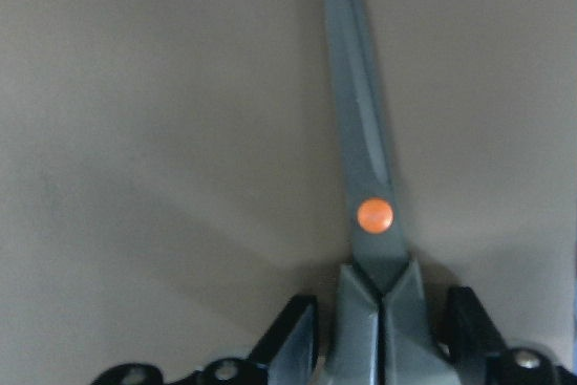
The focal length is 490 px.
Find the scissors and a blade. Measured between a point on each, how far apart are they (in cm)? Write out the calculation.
Scissors: pixel (385, 351), depth ≈ 13.7 cm
Blade: pixel (381, 255), depth ≈ 14.1 cm
Offset across the image ≈ 2.6 cm
Depth offset = 14.1 - 13.7 = 0.4 cm
Total distance = √(offset across the image² + depth offset²) = √(2.6² + 0.4²) = 2.6 cm
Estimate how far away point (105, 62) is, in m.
0.136
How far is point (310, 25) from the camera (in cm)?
14.0
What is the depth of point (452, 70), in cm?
14.5
